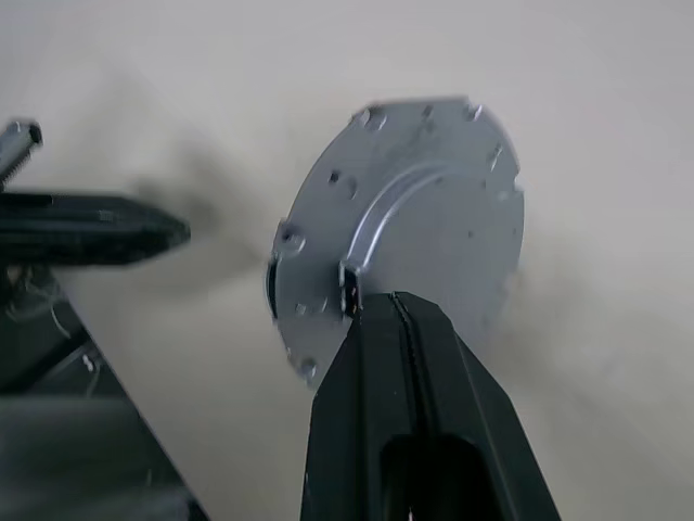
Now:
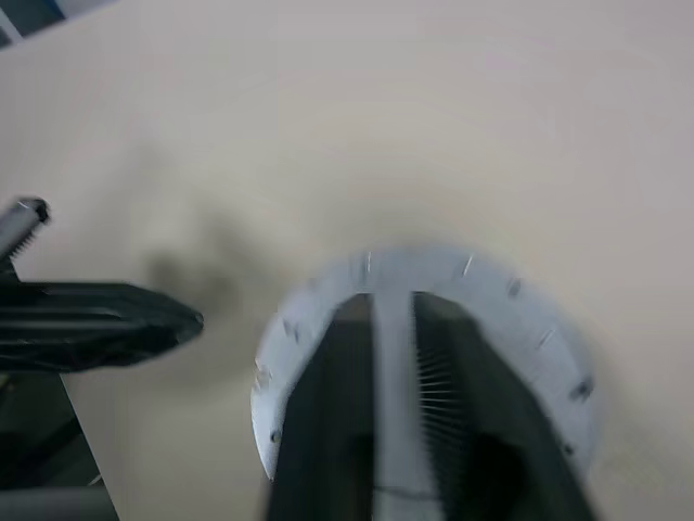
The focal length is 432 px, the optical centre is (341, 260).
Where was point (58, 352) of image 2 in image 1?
[66, 249]
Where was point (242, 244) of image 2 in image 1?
[219, 170]
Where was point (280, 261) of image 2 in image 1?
[254, 185]
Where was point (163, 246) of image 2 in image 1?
[144, 171]
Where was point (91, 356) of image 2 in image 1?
[95, 254]
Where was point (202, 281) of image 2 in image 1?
[183, 202]
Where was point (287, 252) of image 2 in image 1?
[261, 177]
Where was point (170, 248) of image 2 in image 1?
[151, 172]
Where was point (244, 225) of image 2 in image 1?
[220, 153]
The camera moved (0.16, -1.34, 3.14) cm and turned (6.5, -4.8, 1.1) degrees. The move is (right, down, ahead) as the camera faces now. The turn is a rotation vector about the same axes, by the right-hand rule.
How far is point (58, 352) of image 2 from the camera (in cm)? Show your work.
Same point in image 1: (66, 249)
Lens distortion: small
Without the rotation = (66, 249) rotated by (-6.5, 4.8, -1.1) degrees = (114, 302)
Shift in x = 114 - 58 = 56 px
Pixels from centre = 114 - 341 = -227 px
Depth = (focal length * move right - pixels from centre * move ahead) / shift = (432 * 0.16 - (-227) * 3.14) / 56 = (69.12 - (-712.78)) / 56 = 781.9 / 56 = 14.0 cm
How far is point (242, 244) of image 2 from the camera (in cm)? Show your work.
Same point in image 1: (219, 170)
Lens distortion: small
Without the rotation = (219, 170) rotated by (-6.5, 4.8, -1.1) degrees = (258, 223)
Shift in y = 223 - 244 = -21 px
Pixels from centre = 223 - 260 = -37 px
Depth = (focal length * move down - pixels from centre * move ahead) / shift = (432 * (-1.34) - (-37) * 3.14) / (-21) = (-578.88 - (-116.18)) / (-21) = -462.7 / (-21) = 22.0 cm
